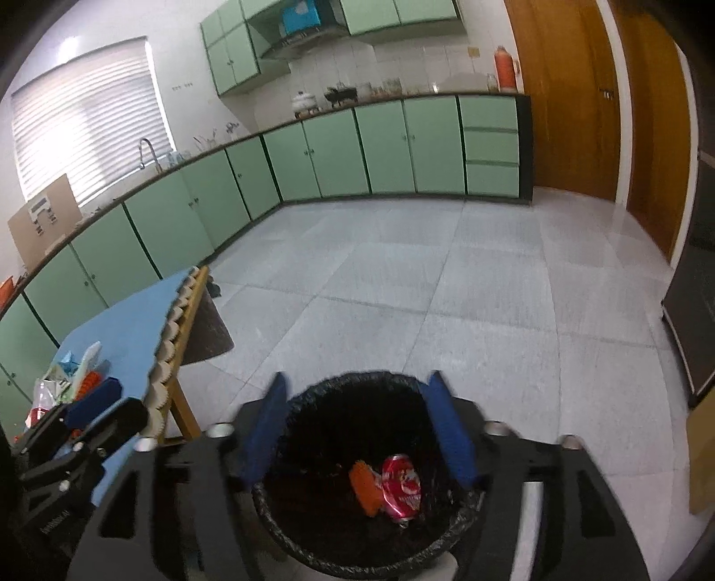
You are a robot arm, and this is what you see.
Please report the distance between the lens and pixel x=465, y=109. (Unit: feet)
About 4.2 feet
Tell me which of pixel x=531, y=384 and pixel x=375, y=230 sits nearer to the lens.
Pixel x=531, y=384
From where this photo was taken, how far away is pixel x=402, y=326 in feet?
About 3.1 feet
